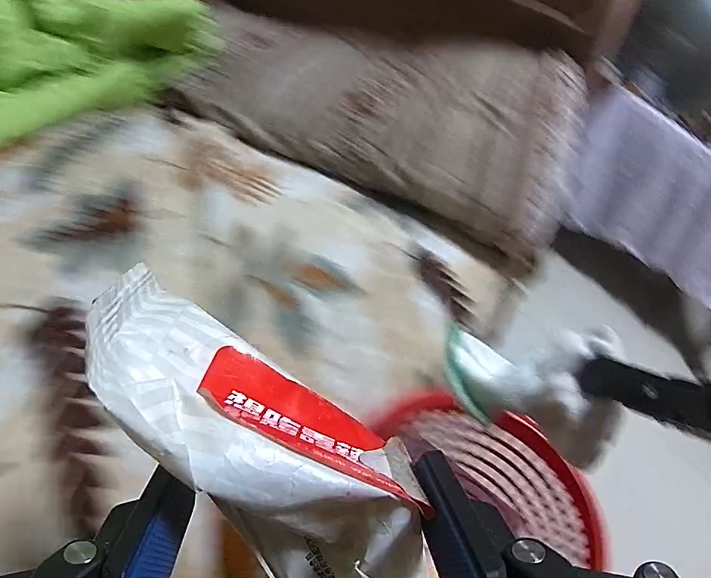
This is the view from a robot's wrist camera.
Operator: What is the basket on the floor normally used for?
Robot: Holding or carrying things.
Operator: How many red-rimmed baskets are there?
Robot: There is one red-rimmed basket.
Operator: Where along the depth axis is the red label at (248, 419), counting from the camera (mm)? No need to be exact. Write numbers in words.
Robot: eighty-eight millimetres
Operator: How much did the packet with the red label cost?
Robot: Can't tell from the photo.
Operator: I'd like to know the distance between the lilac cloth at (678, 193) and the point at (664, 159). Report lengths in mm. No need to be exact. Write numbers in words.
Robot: one hundred thirty-five millimetres
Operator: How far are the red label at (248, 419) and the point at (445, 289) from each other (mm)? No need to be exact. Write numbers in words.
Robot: three hundred ninety-nine millimetres
